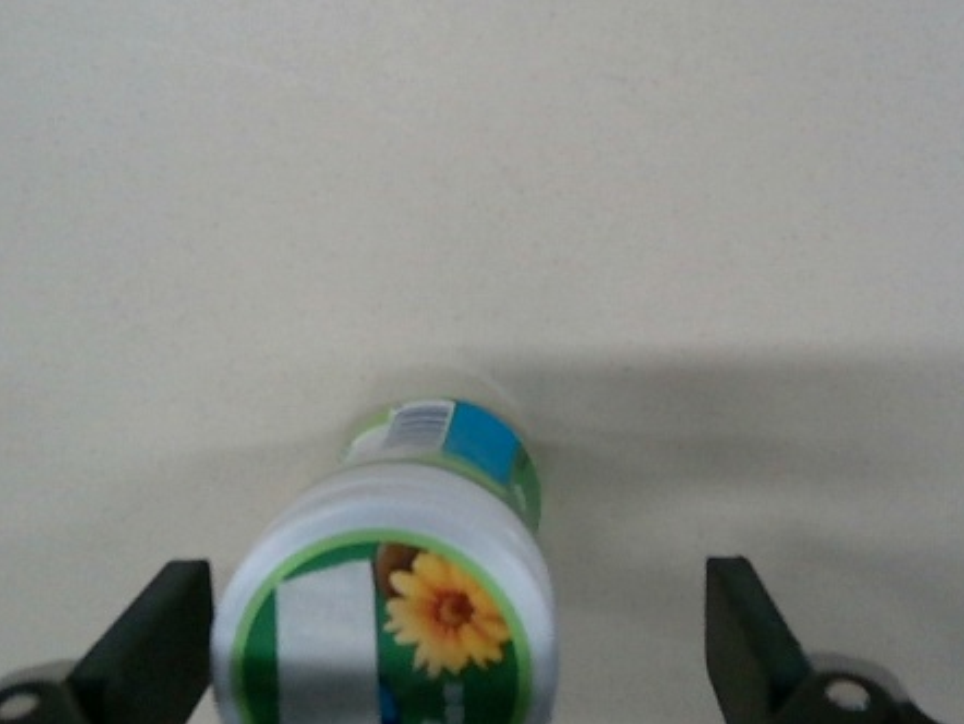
[request] Find the left/right offset of the green gum at column 393, row 631 relative to the tips of the gripper.
[reply] 0.009 metres to the left
[request] Please tell me the depth of the green gum at column 393, row 631 as seen from the camera.
[reply] 0.130 metres
